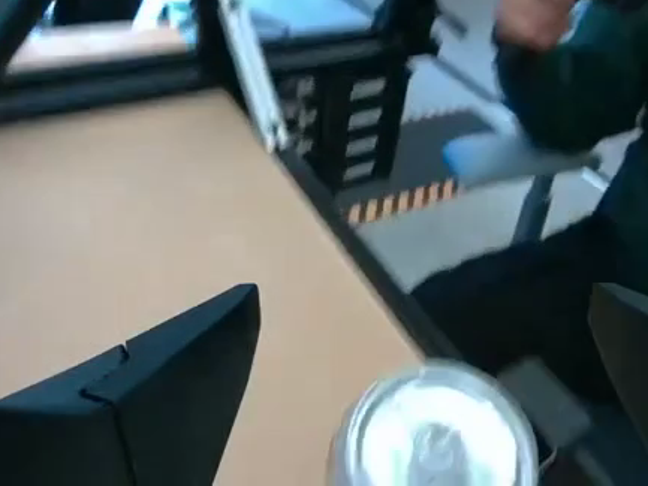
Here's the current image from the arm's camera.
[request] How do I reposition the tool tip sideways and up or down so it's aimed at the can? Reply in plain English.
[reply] 0.2 inches right and 1.7 inches down in the tool frame.
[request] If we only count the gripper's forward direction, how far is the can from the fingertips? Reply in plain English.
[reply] 0.3 inches more.
